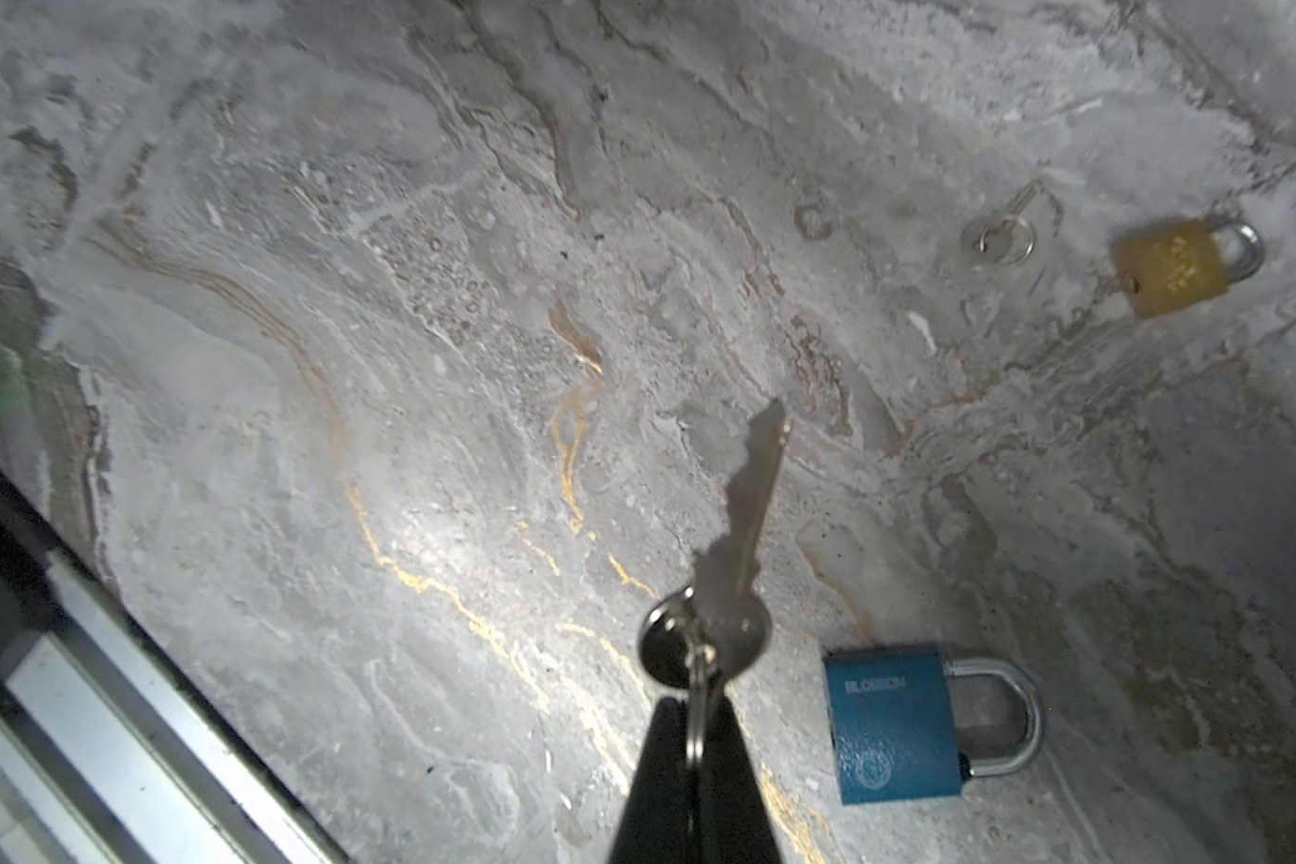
Question: An arm moving in from the image's left side grabs the first object it reaches horizontally. Which is it, the brass padlock at [1172, 267] or the key at [750, 508]?
Answer: The key

Question: Once the image is turned upside down by a half-turn rotation, is the blue padlock at [896, 722] on the left or right of the brass padlock at [1172, 267]?
Answer: Right

Question: For someone being photographed and looking back at this camera, is the blue padlock at [896, 722] on their left or right?
Answer: Left

